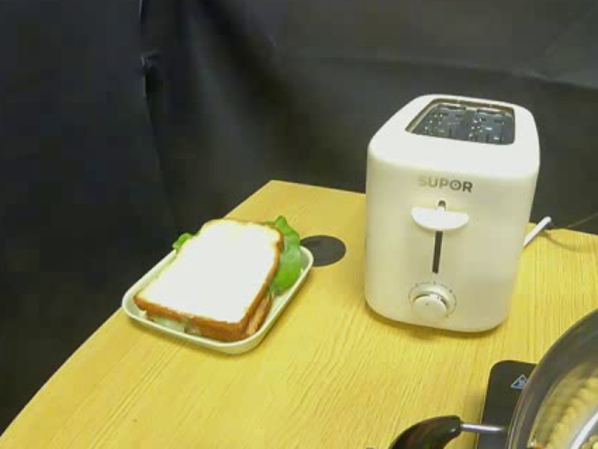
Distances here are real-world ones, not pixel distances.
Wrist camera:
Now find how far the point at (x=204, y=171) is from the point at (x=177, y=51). Estimated: 20.6 cm.
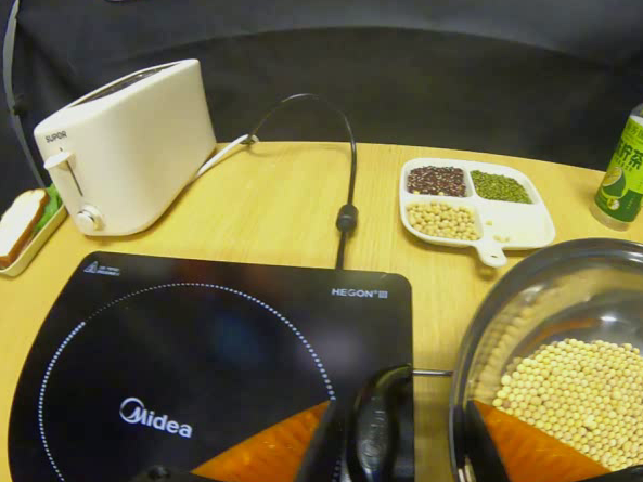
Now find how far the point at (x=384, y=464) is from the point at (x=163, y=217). Estimated: 33.4 cm.
